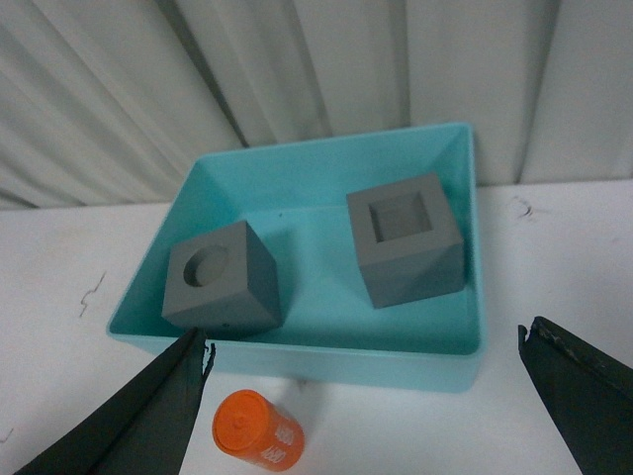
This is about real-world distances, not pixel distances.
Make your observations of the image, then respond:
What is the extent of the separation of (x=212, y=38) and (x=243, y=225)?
0.600 ft

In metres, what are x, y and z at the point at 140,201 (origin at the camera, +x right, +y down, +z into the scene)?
(-0.284, -0.066, 0.632)

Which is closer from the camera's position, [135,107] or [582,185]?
[582,185]

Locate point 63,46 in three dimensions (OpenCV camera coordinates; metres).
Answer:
(-0.260, -0.201, 0.400)

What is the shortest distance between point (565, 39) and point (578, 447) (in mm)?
317

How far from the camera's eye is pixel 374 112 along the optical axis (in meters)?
0.393

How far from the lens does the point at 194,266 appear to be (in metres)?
0.410

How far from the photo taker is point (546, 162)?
0.407 metres

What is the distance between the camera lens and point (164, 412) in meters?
0.078

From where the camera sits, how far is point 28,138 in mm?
542

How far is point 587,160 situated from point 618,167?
0.110ft

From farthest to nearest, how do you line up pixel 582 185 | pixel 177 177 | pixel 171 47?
pixel 177 177, pixel 582 185, pixel 171 47

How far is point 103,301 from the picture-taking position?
0.531 meters

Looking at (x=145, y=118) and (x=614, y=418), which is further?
(x=145, y=118)

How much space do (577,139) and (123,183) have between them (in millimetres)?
587

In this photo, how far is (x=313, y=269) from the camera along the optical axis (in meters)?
0.449

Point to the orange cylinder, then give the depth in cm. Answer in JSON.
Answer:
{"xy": [257, 430], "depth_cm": 27.9}

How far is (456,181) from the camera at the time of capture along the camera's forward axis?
410 millimetres
